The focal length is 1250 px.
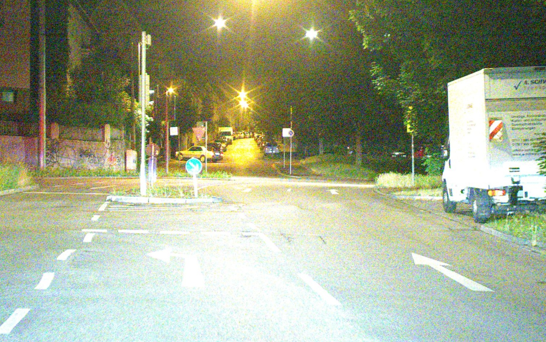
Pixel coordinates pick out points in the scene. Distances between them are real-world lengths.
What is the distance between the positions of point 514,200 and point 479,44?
1097 cm

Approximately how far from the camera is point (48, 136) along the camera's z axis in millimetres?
61305

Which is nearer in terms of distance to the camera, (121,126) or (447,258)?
(447,258)

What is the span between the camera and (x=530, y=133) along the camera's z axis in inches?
933

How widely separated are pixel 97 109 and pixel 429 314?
54.5 metres

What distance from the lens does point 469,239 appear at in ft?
70.1

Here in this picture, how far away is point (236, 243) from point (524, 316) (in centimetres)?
829

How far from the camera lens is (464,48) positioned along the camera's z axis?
3465 cm

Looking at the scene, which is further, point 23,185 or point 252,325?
point 23,185

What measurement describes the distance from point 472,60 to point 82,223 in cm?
1550

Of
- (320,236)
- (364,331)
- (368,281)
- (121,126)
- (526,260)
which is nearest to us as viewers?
(364,331)

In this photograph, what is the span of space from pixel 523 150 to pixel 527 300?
11.2 meters

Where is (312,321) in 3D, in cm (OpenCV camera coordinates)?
(35, 130, 1088)

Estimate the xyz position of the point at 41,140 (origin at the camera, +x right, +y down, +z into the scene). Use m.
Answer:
(-11.31, -1.48, 60.56)

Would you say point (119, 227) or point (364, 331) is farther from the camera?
point (119, 227)

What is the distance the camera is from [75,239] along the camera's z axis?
19.3m

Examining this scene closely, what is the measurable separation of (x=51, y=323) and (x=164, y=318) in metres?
1.00

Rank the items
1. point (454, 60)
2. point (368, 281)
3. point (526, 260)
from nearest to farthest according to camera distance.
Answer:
point (368, 281)
point (526, 260)
point (454, 60)

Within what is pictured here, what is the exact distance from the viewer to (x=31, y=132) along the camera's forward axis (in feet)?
199

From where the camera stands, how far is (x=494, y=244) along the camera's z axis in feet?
67.3

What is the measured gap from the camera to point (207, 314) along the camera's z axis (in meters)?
11.0

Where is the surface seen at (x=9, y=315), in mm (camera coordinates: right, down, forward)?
(-2282, 1242, 10781)

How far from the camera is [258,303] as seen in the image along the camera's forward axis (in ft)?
39.6
